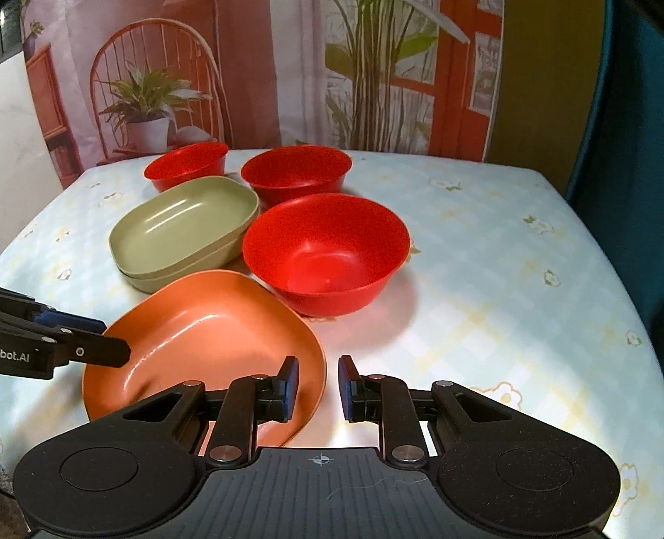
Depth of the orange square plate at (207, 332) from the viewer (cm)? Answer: 21.3cm
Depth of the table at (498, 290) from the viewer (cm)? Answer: 23.9cm
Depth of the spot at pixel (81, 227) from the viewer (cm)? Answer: 35.9cm
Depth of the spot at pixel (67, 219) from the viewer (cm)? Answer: 38.5cm
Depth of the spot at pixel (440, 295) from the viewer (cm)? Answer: 23.9cm
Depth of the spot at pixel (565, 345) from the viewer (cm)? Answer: 19.2cm
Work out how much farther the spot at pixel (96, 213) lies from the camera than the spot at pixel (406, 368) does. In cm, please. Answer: 18.7cm
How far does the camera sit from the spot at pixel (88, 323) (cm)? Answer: 18.2cm
